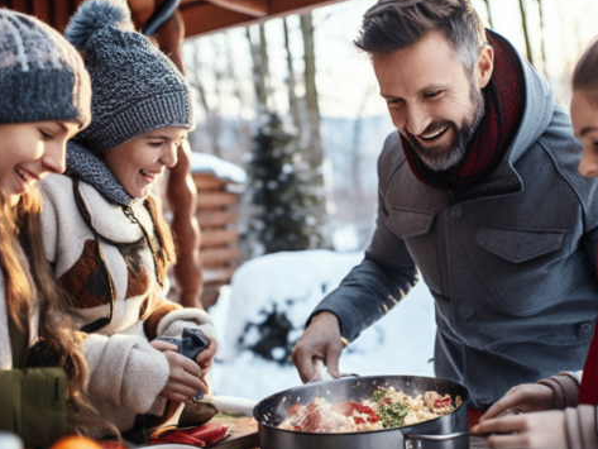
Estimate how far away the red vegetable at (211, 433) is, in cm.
180.5
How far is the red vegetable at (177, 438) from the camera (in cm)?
175.8
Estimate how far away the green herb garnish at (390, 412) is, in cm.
166.0
